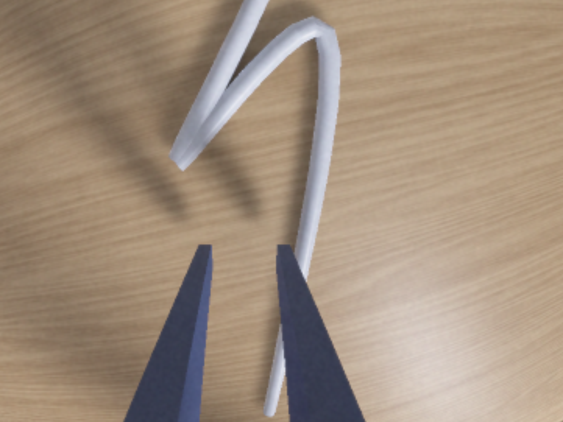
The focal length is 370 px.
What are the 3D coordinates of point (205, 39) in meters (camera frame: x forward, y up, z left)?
(0.096, 0.049, 0.021)

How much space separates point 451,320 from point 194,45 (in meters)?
0.160

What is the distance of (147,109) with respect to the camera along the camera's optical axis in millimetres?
103

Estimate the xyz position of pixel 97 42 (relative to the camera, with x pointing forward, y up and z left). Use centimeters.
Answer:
(9.2, 4.9, 5.4)

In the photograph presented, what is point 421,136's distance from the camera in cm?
11.7

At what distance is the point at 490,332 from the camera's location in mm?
172

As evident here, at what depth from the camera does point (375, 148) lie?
0.385ft

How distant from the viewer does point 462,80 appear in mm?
109

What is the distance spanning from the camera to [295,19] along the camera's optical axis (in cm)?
9.6

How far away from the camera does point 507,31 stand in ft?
0.336

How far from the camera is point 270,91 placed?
4.14 inches

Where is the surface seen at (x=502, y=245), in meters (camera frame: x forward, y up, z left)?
(0.144, -0.016, -0.098)

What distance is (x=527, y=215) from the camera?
5.48 inches
